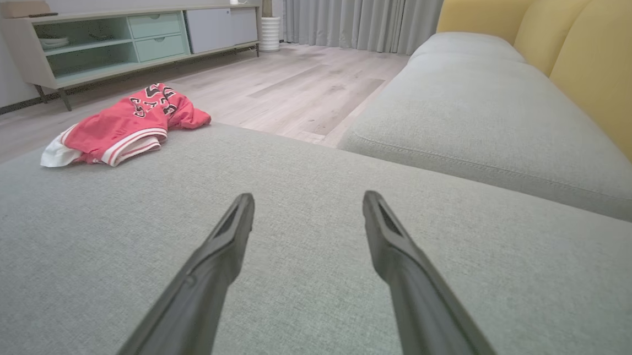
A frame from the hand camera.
(1) Suppose the robot wants the garment at (121, 132) dead centre in its view. Should it rotate the camera right or left?
Solution: left
(2) Rotate the picture 90 degrees anticlockwise: which edge, top or bottom, is the yellow cushion at (555, 9) now closer to?
Solution: top
(3) Would tapping the yellow cushion at (555, 9) from the left move it closer to the middle of the image?
Solution: no
